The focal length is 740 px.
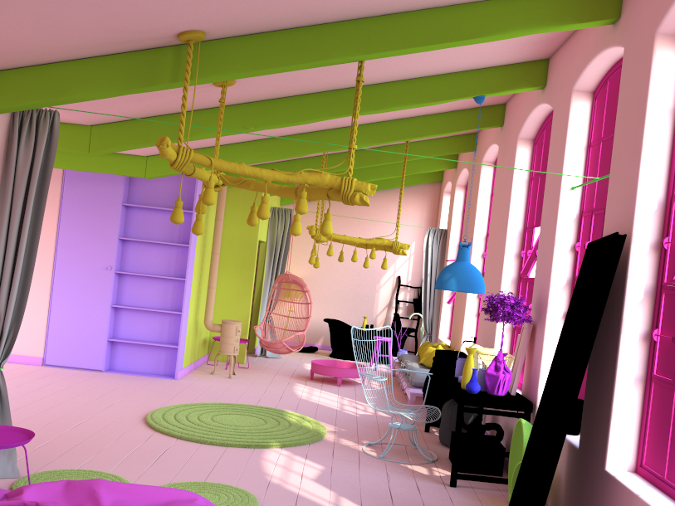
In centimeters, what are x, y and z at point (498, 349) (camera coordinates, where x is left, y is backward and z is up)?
(-187, -846, -112)

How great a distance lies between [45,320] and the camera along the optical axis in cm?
1026

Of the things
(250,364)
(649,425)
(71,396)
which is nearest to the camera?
(649,425)

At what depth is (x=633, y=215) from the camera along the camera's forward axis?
466 cm

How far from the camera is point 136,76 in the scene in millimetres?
5410

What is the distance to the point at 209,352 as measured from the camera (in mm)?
12407

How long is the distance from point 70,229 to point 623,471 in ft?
26.4

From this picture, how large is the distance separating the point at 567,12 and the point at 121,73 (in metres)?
3.27

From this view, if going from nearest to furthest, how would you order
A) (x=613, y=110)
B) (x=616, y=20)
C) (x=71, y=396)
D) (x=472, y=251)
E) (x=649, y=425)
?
(x=649, y=425), (x=616, y=20), (x=613, y=110), (x=71, y=396), (x=472, y=251)

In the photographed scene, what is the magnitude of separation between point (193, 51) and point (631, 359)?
3.70 m

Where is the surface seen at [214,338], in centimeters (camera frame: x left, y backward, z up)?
(199, -1199, -138)

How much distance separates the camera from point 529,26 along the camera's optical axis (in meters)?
5.39

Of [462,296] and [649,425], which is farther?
[462,296]

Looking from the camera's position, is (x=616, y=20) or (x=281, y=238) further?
(x=281, y=238)

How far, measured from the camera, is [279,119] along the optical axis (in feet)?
24.3

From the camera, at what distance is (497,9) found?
5.38 meters

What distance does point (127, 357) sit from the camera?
10.5 meters

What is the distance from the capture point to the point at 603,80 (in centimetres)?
623

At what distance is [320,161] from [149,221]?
275cm

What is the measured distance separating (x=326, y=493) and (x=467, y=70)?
4.30m

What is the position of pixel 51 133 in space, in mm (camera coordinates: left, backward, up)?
(2221, -5836, 922)

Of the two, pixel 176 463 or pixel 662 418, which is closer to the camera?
pixel 662 418

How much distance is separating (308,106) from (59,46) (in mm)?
2810
